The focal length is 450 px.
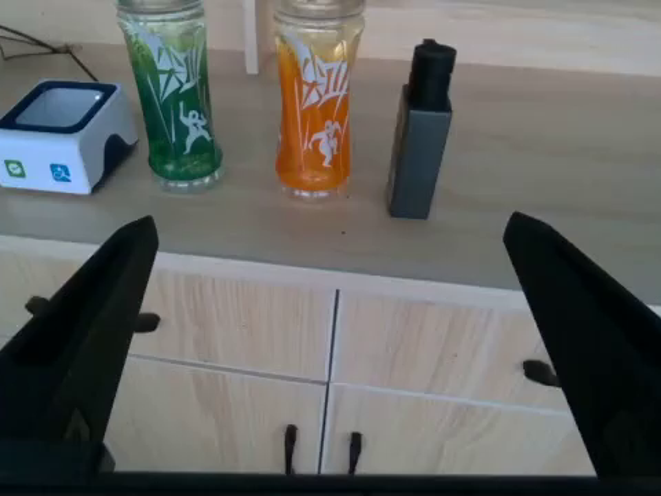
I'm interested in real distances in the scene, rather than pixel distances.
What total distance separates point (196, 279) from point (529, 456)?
0.42 metres

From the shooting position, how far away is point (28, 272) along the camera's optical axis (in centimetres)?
38.7

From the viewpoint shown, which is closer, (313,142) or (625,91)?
(313,142)

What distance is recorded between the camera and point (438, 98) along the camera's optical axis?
1.140 ft

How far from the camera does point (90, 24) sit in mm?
748

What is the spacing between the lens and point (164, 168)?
397mm

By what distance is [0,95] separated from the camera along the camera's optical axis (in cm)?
59.2

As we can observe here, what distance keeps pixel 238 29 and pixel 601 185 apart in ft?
1.91

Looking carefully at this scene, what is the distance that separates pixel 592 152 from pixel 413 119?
29.4 cm

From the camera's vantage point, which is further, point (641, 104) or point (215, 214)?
point (641, 104)

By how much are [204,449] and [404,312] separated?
34.4cm

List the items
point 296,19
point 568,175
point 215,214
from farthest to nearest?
point 568,175 → point 215,214 → point 296,19

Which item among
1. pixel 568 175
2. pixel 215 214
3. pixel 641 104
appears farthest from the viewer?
pixel 641 104

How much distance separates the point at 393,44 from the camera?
0.71 m

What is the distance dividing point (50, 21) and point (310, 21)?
0.68 m

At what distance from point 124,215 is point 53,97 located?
0.480 feet

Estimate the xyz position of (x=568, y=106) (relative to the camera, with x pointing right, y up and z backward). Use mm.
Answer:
(310, 185, -605)

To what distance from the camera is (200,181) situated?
1.359 feet

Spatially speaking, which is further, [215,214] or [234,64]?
[234,64]

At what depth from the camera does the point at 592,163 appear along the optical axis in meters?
0.51

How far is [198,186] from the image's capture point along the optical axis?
0.42 m

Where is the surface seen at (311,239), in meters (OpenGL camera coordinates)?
(-0.017, 0.008, -0.397)

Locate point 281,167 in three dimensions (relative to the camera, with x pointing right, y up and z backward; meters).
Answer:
(-0.046, 0.075, -0.417)
